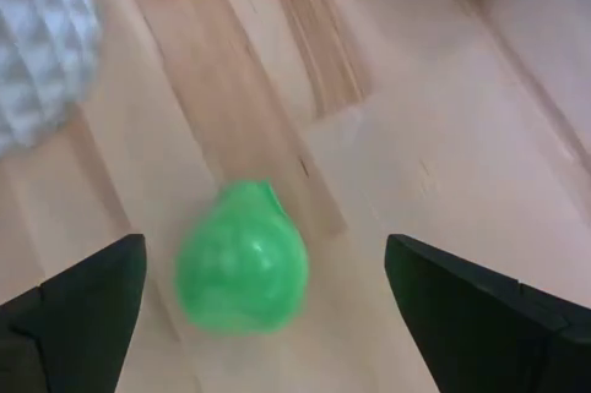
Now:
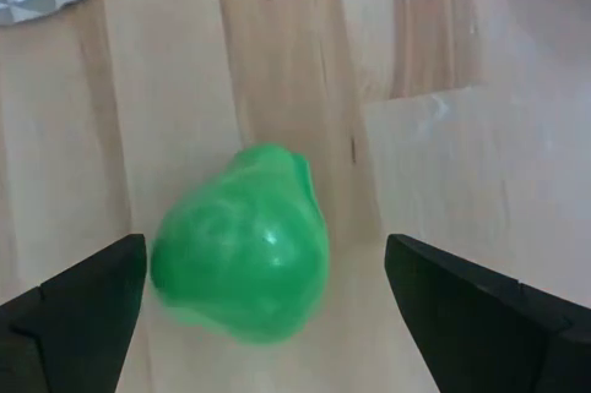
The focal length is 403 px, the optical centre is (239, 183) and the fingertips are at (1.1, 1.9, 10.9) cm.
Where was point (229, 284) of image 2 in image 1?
[239, 287]
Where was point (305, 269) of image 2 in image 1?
[290, 264]
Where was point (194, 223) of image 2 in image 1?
[198, 253]
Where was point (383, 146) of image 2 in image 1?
[324, 156]
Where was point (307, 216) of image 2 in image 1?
[280, 225]
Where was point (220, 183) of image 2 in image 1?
[210, 218]
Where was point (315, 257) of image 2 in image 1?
[294, 251]
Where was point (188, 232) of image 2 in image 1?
[196, 262]
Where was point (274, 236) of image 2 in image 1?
[259, 244]
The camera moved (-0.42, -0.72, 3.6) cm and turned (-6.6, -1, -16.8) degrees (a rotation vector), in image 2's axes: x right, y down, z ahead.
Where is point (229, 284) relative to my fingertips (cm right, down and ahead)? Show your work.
In image 1: (239, 287)
Lens distortion: small
With the camera's turn undone = (239, 287) rotated by (6.6, 1, 16.8) degrees = (223, 236)
Parallax in y = 236 - 284 = -48 px
Pixels from centre = 236 - 183 = 53 px
Depth = (focal length × move down - pixels from centre × move ahead) / parallax = (403 × (-0.72) - 53 × 3.6) / (-48) = (-290.16 - 190.8) / (-48) = -480.96 / (-48) = 10.0 cm
Right of the camera = (x - centre x) × depth / focal length = (229 - 239) × 10.0 / 403 = -0.2 cm
Down from the camera = (y - centre y) × depth / focal length = (284 - 183) × 10.0 / 403 = 2.5 cm
Offset = (right, down, depth) - fingertips = (-0.2, 2.5, 10.0) - (1.1, 1.9, 10.9) = (-1.3, 0.6, -0.9) cm
Would closing now pinch that exact spot? yes
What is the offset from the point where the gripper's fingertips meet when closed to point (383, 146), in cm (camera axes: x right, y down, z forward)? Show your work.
In image 1: (324, 156)
Lens distortion: small
With the camera's turn undone = (324, 156) rotated by (6.6, 1, 16.8) degrees = (343, 137)
Parallax in x = 343 - 383 = -40 px
Pixels from centre = 343 - 239 = 104 px
Depth = (focal length × move right - pixels from centre × move ahead) / parallax = (403 × (-0.42) - 104 × 3.6) / (-40) = (-169.26 - 374.4) / (-40) = -543.66 / (-40) = 13.6 cm
Right of the camera = (x - centre x) × depth / focal length = (383 - 239) × 13.6 / 403 = 4.9 cm
Down from the camera = (y - centre y) × depth / focal length = (146 - 183) × 13.6 / 403 = -1.2 cm
Offset = (right, down, depth) - fingertips = (4.9, -1.2, 13.6) - (1.1, 1.9, 10.9) = (3.8, -3.1, 2.7) cm
Would closing now pinch that exact spot? no
